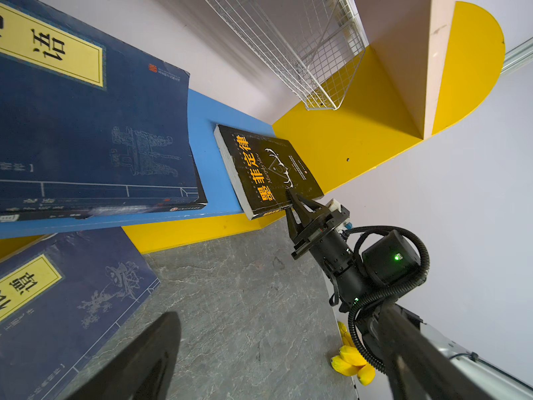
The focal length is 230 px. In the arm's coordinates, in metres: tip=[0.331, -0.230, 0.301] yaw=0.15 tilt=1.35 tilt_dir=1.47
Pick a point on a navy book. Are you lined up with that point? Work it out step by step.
Navy book: pixel (70, 135)
Going straight down, the gripper lands at: (61, 390)
Error right in the image ≈ -0.107 m (measured in the arm's xy plane; from this camera angle, the point appears right of the landing spot)
Error up in the image ≈ 0.112 m
Image right, in the arm's axes = (cos(yaw), sin(yaw)) = (cos(0.15), sin(0.15)) = (0.989, 0.149)
Image up, in the arm's axes = (-sin(yaw), cos(yaw)) = (-0.149, 0.989)
Move = error right * image right + error up * image up = -0.107 * (0.989, 0.149) + 0.112 * (-0.149, 0.989) = (-0.123, 0.095) m
Target = tip + move = (0.331, -0.230) + (-0.123, 0.095) = (0.208, -0.135) m
Length of the move = sqrt((-0.123)^2 + 0.095^2) = 0.155 m
Lined up (within 0.02 m)? 0.155 >= 0.02, so no
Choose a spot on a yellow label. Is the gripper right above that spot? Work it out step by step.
Yellow label: pixel (45, 42)
Going straight down, the gripper lands at: (61, 390)
Error right in the image ≈ -0.150 m
Error up in the image ≈ 0.153 m
Image right, in the arm's axes = (cos(yaw), sin(yaw)) = (cos(0.15), sin(0.15)) = (0.989, 0.149)
Image up, in the arm's axes = (-sin(yaw), cos(yaw)) = (-0.149, 0.989)
Move = error right * image right + error up * image up = -0.150 * (0.989, 0.149) + 0.153 * (-0.149, 0.989) = (-0.171, 0.129) m
Target = tip + move = (0.331, -0.230) + (-0.171, 0.129) = (0.160, -0.101) m
Length of the move = sqrt((-0.171)^2 + 0.129^2) = 0.214 m
Lined up (within 0.02 m)? 0.214 >= 0.02, so no
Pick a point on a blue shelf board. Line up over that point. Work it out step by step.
Blue shelf board: pixel (208, 113)
Going straight down, the gripper lands at: (61, 390)
Error right in the image ≈ -0.015 m (measured in the arm's xy plane; from this camera angle, the point appears right of the landing spot)
Error up in the image ≈ 0.320 m
Image right, in the arm's axes = (cos(yaw), sin(yaw)) = (cos(0.15), sin(0.15)) = (0.989, 0.149)
Image up, in the arm's axes = (-sin(yaw), cos(yaw)) = (-0.149, 0.989)
Move = error right * image right + error up * image up = -0.015 * (0.989, 0.149) + 0.320 * (-0.149, 0.989) = (-0.063, 0.314) m
Target = tip + move = (0.331, -0.230) + (-0.063, 0.314) = (0.268, 0.084) m
Length of the move = sqrt((-0.063)^2 + 0.314^2) = 0.320 m
Lined up before moving (within 0.02 m)? 0.320 >= 0.02, so no
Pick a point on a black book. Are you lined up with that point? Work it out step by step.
Black book: pixel (265, 165)
Going straight down, the gripper lands at: (61, 390)
Error right in the image ≈ 0.102 m
Error up in the image ≈ 0.285 m
Image right, in the arm's axes = (cos(yaw), sin(yaw)) = (cos(0.15), sin(0.15)) = (0.989, 0.149)
Image up, in the arm's axes = (-sin(yaw), cos(yaw)) = (-0.149, 0.989)
Move = error right * image right + error up * image up = 0.102 * (0.989, 0.149) + 0.285 * (-0.149, 0.989) = (0.058, 0.297) m
Target = tip + move = (0.331, -0.230) + (0.058, 0.297) = (0.389, 0.067) m
Length of the move = sqrt(0.058^2 + 0.297^2) = 0.303 m
Lined up (within 0.02 m)? 0.303 >= 0.02, so no
